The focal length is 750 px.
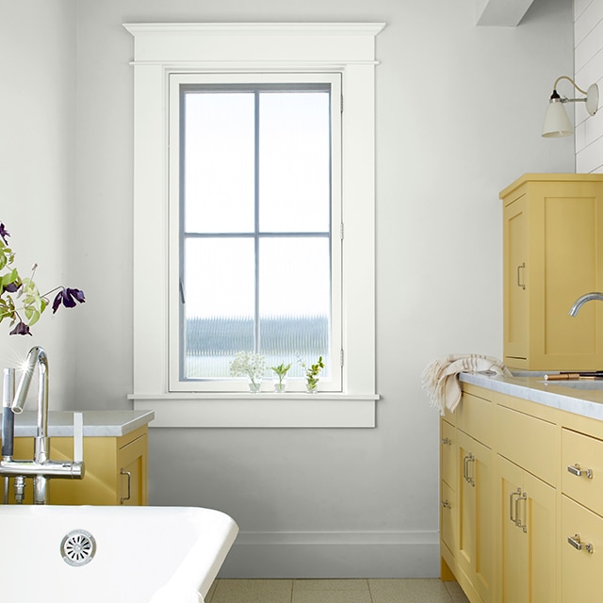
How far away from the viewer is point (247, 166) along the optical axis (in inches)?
143

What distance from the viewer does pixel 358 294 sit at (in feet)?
11.4

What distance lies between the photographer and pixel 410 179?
3510mm

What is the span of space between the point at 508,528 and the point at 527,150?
1851mm

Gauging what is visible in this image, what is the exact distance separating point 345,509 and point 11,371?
6.19 feet

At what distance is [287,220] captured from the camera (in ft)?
11.8

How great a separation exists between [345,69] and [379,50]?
18cm

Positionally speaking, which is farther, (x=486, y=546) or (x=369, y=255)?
(x=369, y=255)

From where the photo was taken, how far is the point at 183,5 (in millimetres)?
3543

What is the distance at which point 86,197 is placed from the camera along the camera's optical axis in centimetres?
353

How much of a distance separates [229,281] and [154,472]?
0.96 metres

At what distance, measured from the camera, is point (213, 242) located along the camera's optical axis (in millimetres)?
3602

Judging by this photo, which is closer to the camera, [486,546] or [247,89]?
[486,546]

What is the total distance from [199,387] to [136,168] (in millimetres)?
1071

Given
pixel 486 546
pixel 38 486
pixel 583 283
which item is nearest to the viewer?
pixel 38 486

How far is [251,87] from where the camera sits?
3.60m

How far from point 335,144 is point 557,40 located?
114 centimetres

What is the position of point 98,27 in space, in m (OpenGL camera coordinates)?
(-0.96, 1.30, -3.54)

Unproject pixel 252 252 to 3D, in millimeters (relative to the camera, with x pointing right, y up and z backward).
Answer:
(-238, 238, -3600)

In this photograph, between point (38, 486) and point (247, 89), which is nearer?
point (38, 486)

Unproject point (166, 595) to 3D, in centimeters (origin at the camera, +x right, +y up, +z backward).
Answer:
(-25, -55, -140)

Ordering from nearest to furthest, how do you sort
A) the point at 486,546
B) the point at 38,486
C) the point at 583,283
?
the point at 38,486
the point at 486,546
the point at 583,283

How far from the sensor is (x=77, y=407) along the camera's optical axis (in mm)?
3500
